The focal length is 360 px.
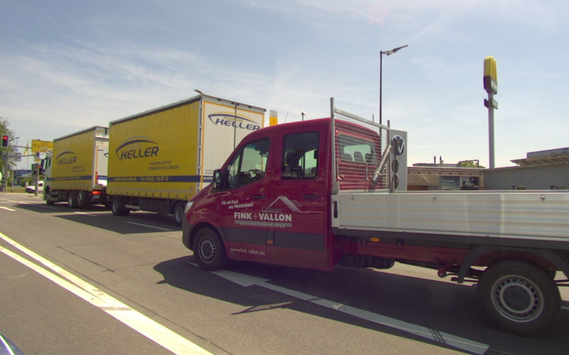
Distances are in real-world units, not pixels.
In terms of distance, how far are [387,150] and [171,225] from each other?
9424mm

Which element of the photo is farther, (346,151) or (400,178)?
(400,178)

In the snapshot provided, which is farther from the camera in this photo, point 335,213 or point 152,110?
point 152,110

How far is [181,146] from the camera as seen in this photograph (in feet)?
38.4

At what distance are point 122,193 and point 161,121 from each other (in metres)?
4.01

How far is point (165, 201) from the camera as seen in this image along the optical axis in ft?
43.1

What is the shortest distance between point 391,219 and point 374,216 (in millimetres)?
206

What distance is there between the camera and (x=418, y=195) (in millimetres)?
3835

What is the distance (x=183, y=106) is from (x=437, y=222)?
9683 mm

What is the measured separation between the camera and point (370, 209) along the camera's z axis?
13.6ft

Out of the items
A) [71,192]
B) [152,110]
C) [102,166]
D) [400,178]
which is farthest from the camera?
[71,192]

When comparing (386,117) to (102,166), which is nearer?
(386,117)

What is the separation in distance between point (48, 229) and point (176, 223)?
150 inches

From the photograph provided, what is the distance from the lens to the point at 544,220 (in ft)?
10.4

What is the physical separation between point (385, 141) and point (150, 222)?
10963mm

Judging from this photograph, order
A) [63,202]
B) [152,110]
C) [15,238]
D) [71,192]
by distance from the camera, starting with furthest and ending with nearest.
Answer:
[63,202] > [71,192] > [152,110] > [15,238]

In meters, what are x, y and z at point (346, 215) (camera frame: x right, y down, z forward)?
(0.76, 0.45, 4.38)

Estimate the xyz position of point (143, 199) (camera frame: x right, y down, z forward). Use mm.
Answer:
(-5291, 809, 13914)

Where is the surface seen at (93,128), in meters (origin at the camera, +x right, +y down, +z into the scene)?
(-9.18, -2.33, 17.87)

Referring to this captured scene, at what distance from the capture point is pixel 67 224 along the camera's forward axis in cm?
1270

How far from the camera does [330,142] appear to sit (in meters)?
6.42

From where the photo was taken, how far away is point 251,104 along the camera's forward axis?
12.1 meters

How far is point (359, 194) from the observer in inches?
170
